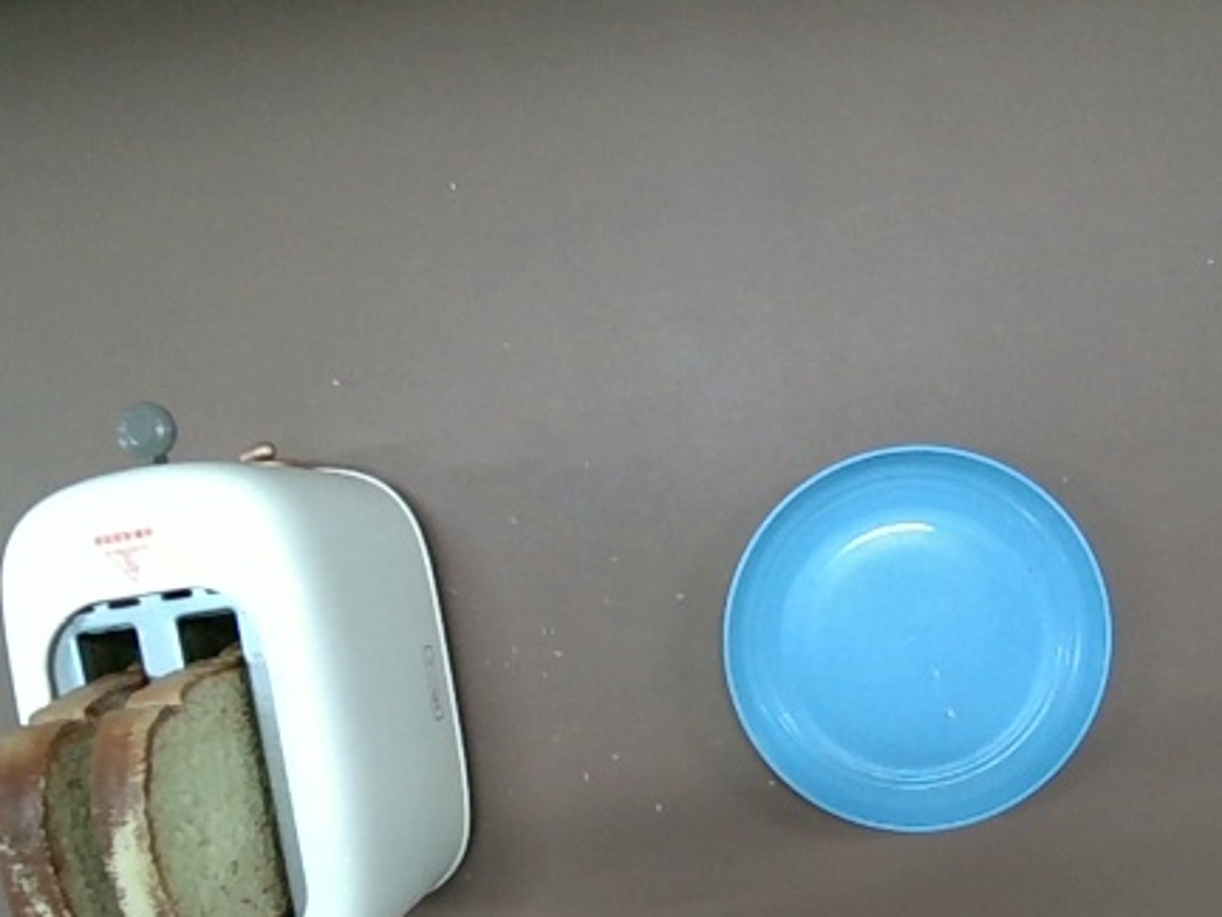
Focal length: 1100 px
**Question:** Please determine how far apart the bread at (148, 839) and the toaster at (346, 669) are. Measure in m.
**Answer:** roughly 0.105 meters

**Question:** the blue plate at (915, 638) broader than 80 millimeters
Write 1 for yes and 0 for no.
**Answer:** 1

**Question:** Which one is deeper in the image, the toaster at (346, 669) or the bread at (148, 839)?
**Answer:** the toaster

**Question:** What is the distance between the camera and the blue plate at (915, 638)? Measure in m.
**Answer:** roughly 0.581 meters

